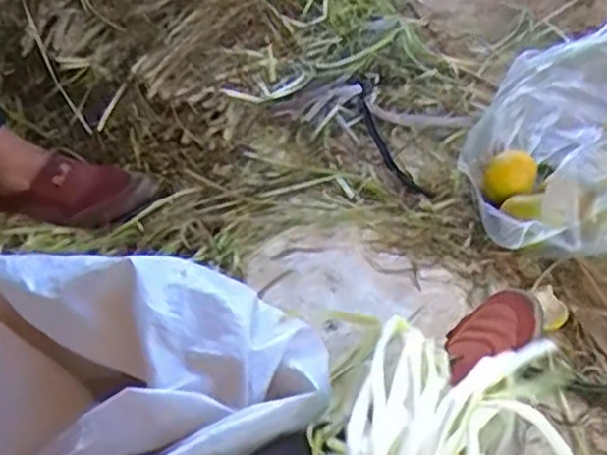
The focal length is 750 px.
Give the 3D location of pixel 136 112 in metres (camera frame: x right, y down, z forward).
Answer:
(-0.239, -0.164, 1.085)

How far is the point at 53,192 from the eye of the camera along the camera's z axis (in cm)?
101.7

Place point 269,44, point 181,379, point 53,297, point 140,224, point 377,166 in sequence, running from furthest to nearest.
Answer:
point 269,44, point 377,166, point 140,224, point 53,297, point 181,379

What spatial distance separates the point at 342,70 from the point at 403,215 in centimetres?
32.4

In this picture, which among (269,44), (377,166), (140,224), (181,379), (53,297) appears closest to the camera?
(181,379)

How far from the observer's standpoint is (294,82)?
3.939 feet

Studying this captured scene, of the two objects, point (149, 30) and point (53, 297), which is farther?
point (149, 30)

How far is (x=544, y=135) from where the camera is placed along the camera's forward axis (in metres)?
1.107

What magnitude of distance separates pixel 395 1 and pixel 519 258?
738 millimetres

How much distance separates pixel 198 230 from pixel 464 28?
27.78 inches

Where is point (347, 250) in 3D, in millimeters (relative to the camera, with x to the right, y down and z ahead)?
(55, 29, 946)

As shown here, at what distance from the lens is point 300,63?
1218 mm

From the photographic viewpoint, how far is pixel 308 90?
3.724ft

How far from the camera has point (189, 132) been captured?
3.623ft

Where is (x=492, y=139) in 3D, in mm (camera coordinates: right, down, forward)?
(267, -125, 1052)

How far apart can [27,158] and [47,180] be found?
0.037 metres

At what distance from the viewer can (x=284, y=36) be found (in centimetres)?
119.9

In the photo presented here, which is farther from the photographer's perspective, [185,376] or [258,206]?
[258,206]

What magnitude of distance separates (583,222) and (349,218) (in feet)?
0.955

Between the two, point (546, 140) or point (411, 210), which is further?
point (546, 140)

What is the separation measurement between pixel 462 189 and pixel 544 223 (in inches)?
6.82

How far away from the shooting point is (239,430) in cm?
59.2

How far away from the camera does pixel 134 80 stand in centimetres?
107.6
